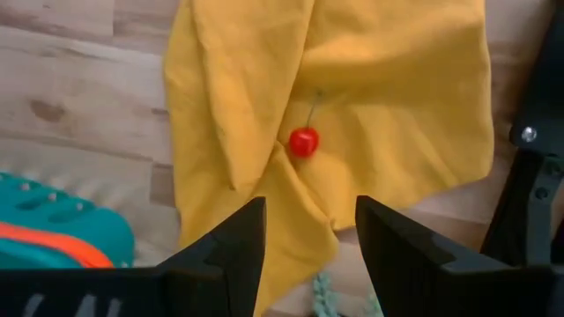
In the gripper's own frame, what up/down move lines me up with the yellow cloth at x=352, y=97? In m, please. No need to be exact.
0.02 metres up
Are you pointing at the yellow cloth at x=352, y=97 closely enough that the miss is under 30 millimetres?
no
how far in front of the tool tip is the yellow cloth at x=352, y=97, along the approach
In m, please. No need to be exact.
about 0.14 metres
